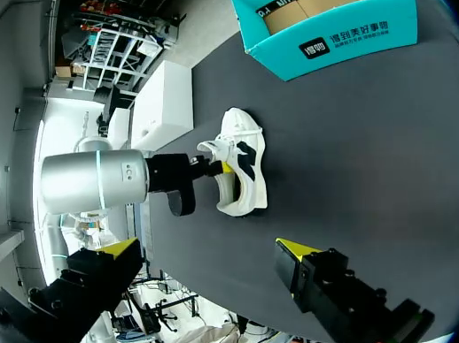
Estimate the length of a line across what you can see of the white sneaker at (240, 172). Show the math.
Actual size ≈ 25.1 cm
Opposite edges: (223, 119), (253, 210)
Size in the image = √((253 − 223)² + (210 − 119)²) = 96 px
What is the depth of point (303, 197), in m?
0.373
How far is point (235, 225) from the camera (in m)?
0.527
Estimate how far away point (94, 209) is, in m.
0.254
